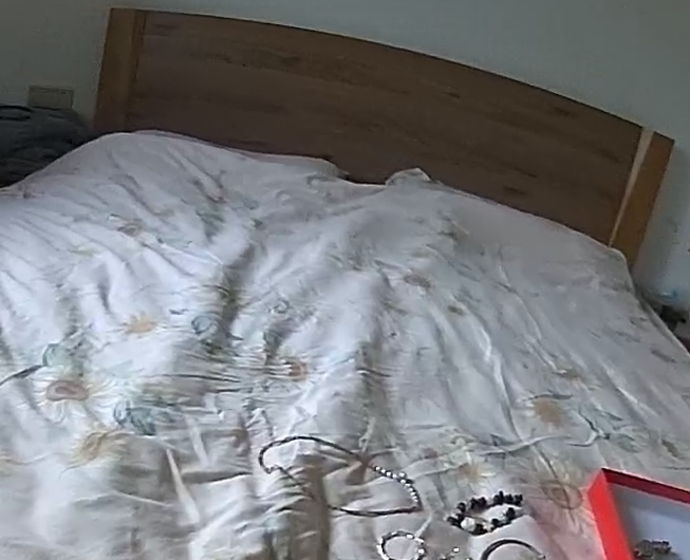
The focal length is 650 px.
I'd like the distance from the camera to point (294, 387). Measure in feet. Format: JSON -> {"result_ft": 2.5}
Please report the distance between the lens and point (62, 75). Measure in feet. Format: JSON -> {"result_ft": 6.6}
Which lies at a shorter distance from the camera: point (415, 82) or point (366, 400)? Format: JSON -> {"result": "point (366, 400)"}
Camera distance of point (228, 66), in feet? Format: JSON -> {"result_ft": 6.5}
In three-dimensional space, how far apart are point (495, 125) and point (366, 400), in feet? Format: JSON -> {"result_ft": 5.0}
